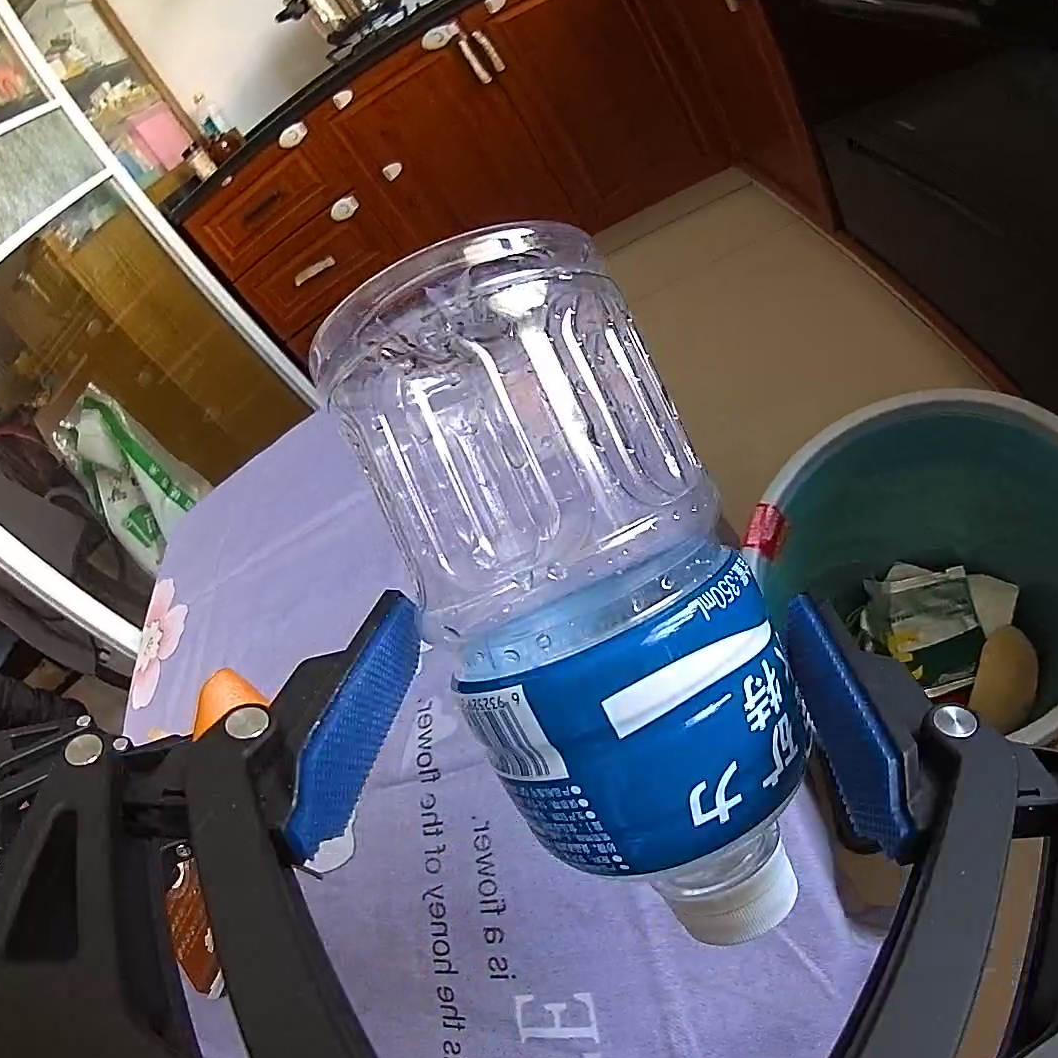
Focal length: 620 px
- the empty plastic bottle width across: 4.8cm.
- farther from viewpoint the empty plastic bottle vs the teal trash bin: The teal trash bin.
